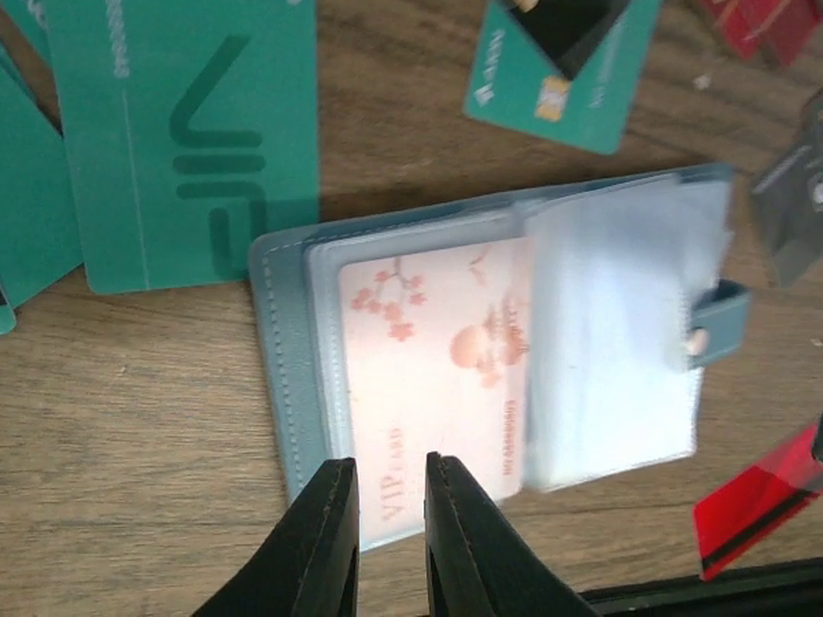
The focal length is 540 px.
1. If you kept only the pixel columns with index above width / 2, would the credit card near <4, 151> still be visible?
no
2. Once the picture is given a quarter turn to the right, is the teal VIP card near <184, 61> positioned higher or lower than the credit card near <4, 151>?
lower
